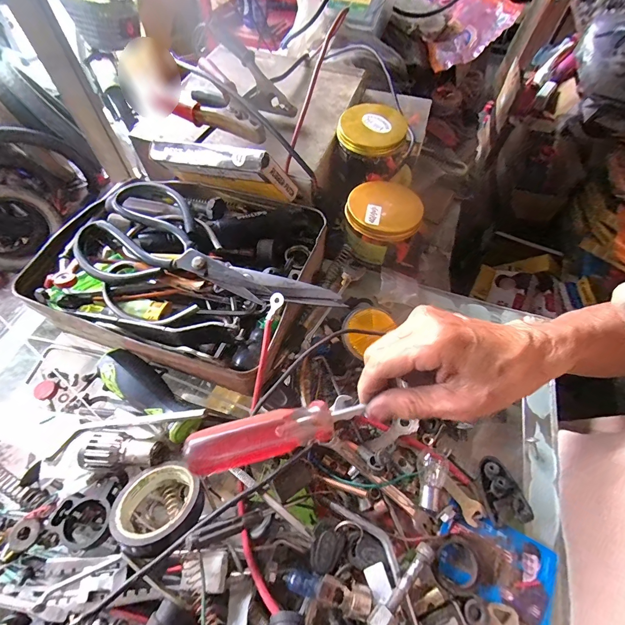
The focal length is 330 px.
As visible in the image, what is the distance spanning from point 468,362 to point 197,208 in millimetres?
320

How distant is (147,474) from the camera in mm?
244

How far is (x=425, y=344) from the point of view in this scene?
198 mm

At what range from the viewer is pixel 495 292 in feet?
3.898

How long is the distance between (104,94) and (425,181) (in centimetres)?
233.9

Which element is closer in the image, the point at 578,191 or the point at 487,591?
the point at 487,591

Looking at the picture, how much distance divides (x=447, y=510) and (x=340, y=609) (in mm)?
103

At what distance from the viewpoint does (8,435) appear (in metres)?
0.280

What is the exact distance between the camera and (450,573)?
9.60 inches

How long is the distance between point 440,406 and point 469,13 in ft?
2.889

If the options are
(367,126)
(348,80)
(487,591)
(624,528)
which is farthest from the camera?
(348,80)

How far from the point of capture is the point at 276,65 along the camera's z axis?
489 mm

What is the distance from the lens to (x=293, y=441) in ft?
0.697

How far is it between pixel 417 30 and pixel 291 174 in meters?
0.570

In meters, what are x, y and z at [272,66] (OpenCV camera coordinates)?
(-0.060, -0.367, 0.489)

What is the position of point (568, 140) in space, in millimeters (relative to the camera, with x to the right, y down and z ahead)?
(1094, -735, 1403)

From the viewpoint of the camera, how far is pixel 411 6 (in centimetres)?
69.7

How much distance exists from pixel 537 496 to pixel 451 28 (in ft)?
2.906

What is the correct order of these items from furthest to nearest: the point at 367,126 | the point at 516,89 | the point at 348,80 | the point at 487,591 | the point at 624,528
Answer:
the point at 516,89
the point at 348,80
the point at 367,126
the point at 487,591
the point at 624,528

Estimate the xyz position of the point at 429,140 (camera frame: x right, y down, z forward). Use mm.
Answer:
(240, -352, 672)

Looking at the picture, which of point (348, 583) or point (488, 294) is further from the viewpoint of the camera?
point (488, 294)

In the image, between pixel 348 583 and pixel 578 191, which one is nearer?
pixel 348 583

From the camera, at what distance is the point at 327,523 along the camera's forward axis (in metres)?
0.252
